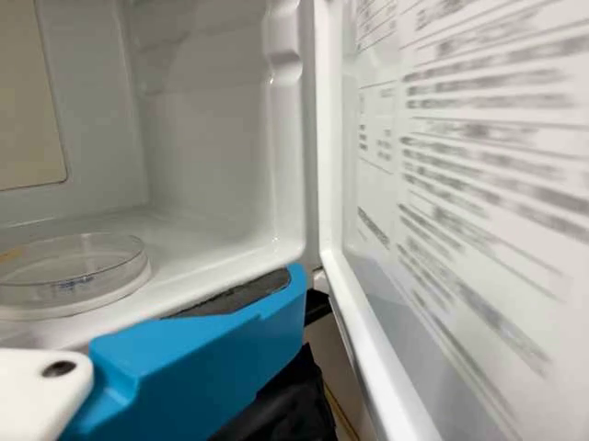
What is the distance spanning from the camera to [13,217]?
0.36 meters

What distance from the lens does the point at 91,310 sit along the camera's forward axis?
0.728ft

